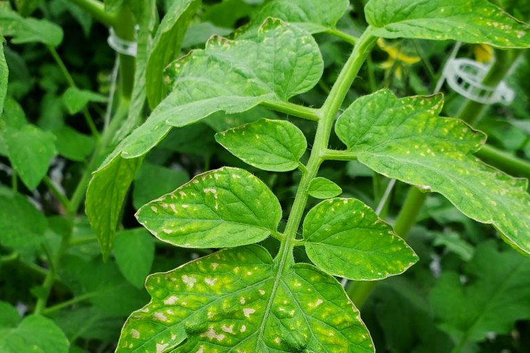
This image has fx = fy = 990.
<question>Where along the depth axis is the white plastic plant clip at x=474, y=84, counting from the camera? Tell me briefly.</question>
<answer>17.2 inches.</answer>
<question>The hairy stem at x=322, y=140 is how far from the camera? Answer in a sentence.</question>
<answer>That's 12.7 inches.</answer>
<question>Along the viewing direction, how far away is pixel x=424, y=142? Tell me briefly.</question>
<answer>13.0 inches or so.</answer>
<question>Depth estimate for pixel x=262, y=341, please. Tell me briefly.</question>
<answer>11.8 inches, roughly.</answer>
